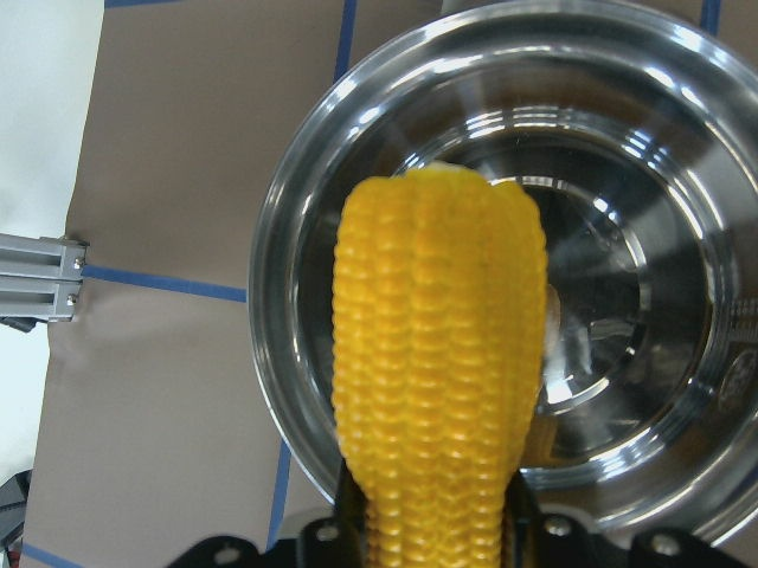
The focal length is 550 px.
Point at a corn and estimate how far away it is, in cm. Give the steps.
Pixel: (441, 283)
Edge pixels: (334, 366), (539, 366)
Span in the image = 539 − 334 = 205 px
Real span ≈ 4.7 cm
Depth = focal length × real span / span in the image = 550 × 4.7 / 205 = 12.6 cm
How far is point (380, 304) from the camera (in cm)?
11.8
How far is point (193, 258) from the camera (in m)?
0.43
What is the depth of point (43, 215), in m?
0.50
